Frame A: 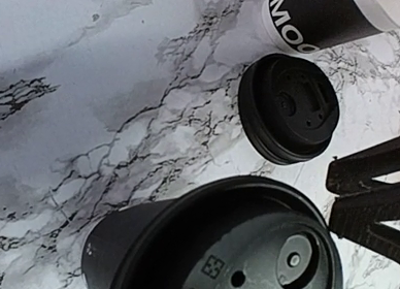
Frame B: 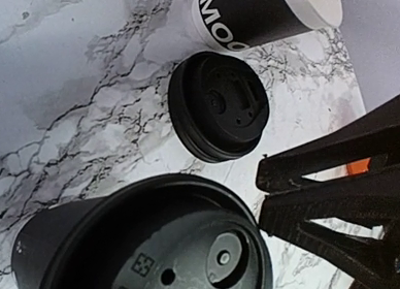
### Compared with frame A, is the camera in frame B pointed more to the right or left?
right

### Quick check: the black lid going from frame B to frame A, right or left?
right

